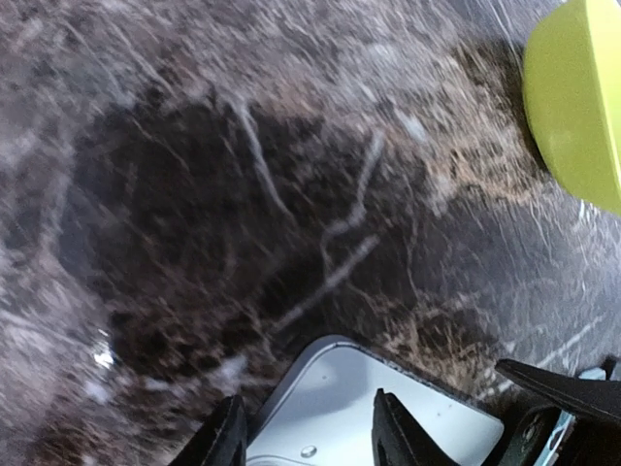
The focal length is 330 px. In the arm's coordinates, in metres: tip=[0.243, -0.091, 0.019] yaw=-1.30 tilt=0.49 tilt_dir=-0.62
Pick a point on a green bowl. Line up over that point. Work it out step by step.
Green bowl: pixel (559, 84)
Where the gripper would land: (301, 398)
Offset right in the image ≈ 0.093 m
Offset up in the image ≈ 0.108 m
Image right, in the arm's axes = (cos(yaw), sin(yaw)) = (cos(-1.30), sin(-1.30)) = (0.267, -0.964)
Image up, in the arm's axes = (-sin(yaw), cos(yaw)) = (0.964, 0.267)
Move = offset right × image right + offset up × image up = 0.093 × (0.267, -0.964) + 0.108 × (0.964, 0.267) = (0.129, -0.061) m
Target = tip + move = (0.243, -0.091) + (0.129, -0.061) = (0.372, -0.152) m
Distance to move = √(0.129² + (-0.061)²) = 0.143 m
Lined up already (within 0.02 m)? 0.143 ≥ 0.02, so no
